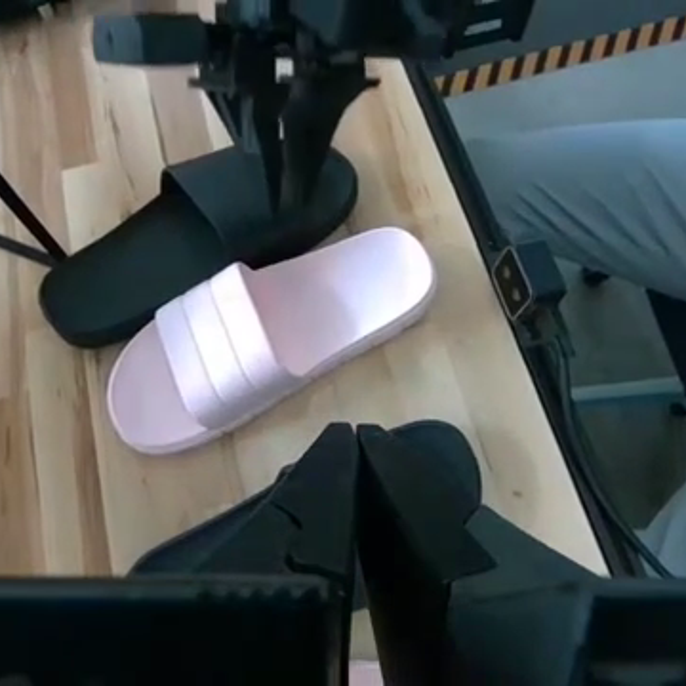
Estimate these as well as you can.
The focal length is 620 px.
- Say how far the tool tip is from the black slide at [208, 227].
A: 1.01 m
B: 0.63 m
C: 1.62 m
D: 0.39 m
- D
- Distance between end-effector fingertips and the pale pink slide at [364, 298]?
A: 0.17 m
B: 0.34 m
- B
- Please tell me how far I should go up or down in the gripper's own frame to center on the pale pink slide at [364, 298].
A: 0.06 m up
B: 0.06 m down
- B
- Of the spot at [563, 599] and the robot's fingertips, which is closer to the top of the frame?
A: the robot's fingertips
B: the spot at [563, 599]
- A
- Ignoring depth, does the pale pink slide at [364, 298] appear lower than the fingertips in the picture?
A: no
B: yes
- A
